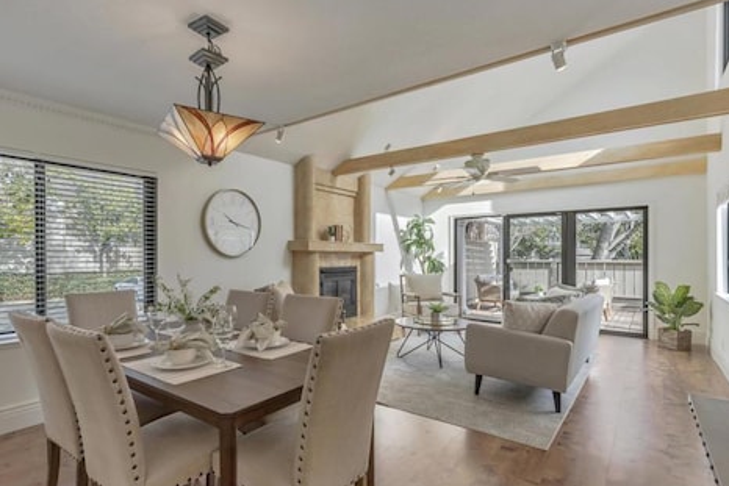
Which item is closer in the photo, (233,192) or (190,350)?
(190,350)

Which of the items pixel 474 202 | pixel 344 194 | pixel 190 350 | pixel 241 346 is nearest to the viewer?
pixel 190 350

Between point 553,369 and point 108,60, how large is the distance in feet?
12.3

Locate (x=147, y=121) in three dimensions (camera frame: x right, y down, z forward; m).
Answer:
(-1.90, -1.06, 3.48)

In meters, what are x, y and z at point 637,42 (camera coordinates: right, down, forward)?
(3.61, -2.66, 5.84)

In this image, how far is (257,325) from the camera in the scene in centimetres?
212

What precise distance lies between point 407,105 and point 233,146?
3373 mm

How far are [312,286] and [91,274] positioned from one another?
249cm

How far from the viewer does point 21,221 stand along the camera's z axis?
2.85 metres

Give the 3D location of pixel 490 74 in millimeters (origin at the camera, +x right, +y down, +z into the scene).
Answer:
(1511, -2053, 5195)

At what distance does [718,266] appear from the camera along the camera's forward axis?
505 cm

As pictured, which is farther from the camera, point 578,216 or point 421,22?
point 578,216

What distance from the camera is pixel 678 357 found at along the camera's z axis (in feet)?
16.6

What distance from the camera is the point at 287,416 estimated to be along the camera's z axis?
1.99 metres

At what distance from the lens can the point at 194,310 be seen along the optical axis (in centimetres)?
200

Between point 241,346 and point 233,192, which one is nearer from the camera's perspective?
point 241,346

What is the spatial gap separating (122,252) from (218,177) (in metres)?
1.24

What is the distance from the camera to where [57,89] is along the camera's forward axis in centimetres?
280

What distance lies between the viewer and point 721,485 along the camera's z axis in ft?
3.65

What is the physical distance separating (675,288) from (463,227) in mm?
3353

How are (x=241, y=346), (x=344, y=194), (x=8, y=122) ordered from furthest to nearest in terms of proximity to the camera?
(x=344, y=194)
(x=8, y=122)
(x=241, y=346)

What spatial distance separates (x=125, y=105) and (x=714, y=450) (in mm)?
3872

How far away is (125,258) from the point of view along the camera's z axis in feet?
11.3
